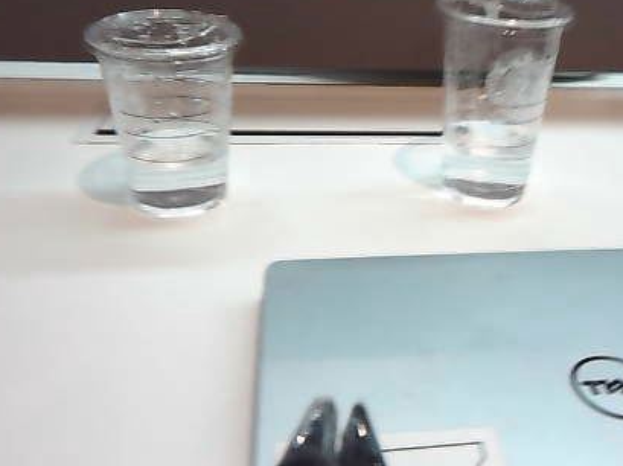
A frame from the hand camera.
Distance from the fingertips to the short cup near (x=165, y=110): 37.9 centimeters.
The TCP must translate sideways to align with the taller cup near (x=501, y=93), by 6.9 centimeters to the right.
With respect to the fingers, the laptop near (x=549, y=369) is located on the right.
The forward offset of the laptop near (x=549, y=369) from the gripper's fingertips along the approach axis is 17.5 centimeters.
Measured along the approach axis, the fingertips are short of the taller cup near (x=501, y=93) by 36.7 centimeters.
